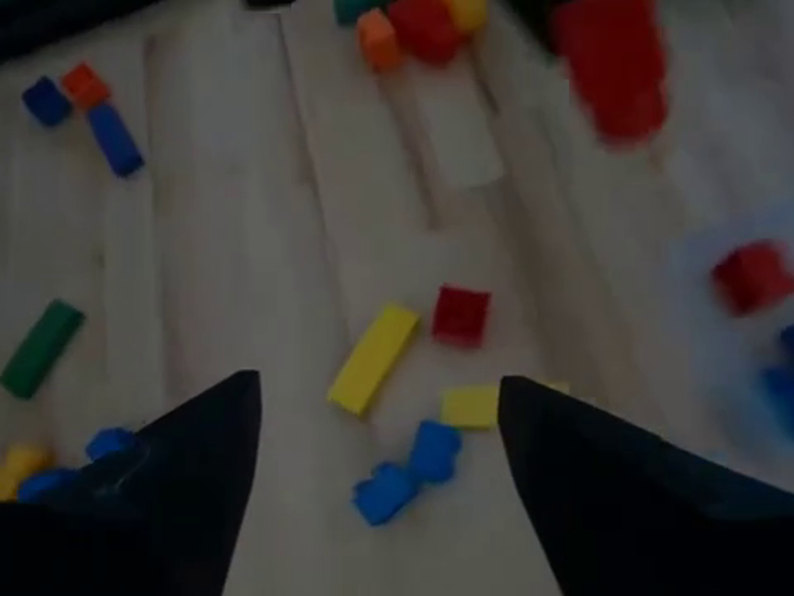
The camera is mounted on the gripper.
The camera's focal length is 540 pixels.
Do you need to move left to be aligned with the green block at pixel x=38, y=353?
Yep.
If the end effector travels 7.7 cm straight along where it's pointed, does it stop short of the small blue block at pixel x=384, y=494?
Yep.
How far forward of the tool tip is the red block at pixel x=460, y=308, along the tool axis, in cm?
21.4 cm.
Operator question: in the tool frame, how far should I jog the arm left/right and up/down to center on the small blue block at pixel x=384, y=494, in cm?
1.5 cm right and 14.9 cm down.
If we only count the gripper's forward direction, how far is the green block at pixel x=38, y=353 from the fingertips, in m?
0.267 m.
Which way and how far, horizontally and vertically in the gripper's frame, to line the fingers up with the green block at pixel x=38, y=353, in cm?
23.7 cm left and 12.4 cm down.
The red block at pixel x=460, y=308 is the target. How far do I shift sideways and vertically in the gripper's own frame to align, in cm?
6.5 cm right and 6.6 cm down.
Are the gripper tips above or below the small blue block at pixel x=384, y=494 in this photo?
Above.
